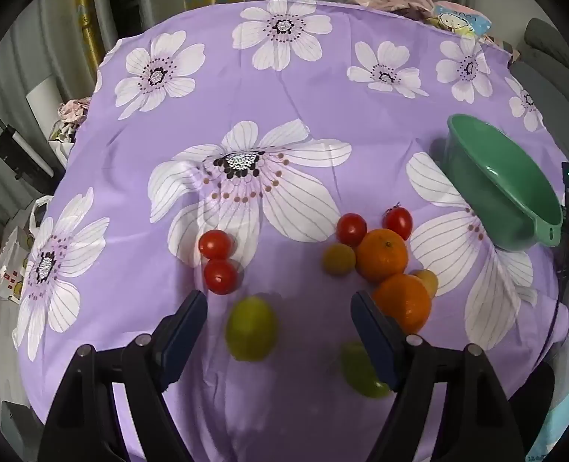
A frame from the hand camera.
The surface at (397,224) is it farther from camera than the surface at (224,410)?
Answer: Yes.
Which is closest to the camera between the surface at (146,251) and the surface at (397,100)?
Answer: The surface at (146,251).
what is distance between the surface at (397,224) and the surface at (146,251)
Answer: About 22.8 centimeters.
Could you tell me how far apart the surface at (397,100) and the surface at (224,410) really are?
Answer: About 54.2 centimeters.
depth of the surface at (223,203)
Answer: About 21.9 centimeters.
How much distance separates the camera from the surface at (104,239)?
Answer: About 20.2 centimeters.
